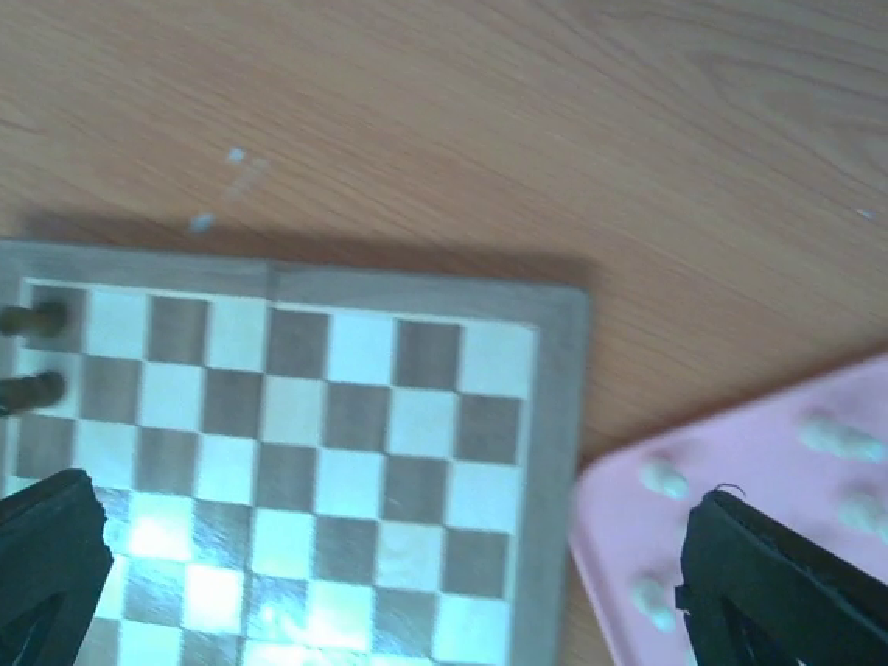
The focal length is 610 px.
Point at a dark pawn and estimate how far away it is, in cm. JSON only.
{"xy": [11, 396], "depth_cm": 25.1}
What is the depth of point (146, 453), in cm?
28.2
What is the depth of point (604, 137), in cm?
29.5
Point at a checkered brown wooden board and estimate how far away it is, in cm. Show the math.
Location: (305, 469)
Opposite edges: (6, 472), (519, 514)
Apparent size = √((519 − 6)² + (514 − 472)²) = 515 px
Physical size ≈ 24.1 cm
Depth = focal length × physical size / apparent size = 610 × 24.1 / 515 = 28.5 cm
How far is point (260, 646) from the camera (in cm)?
27.8
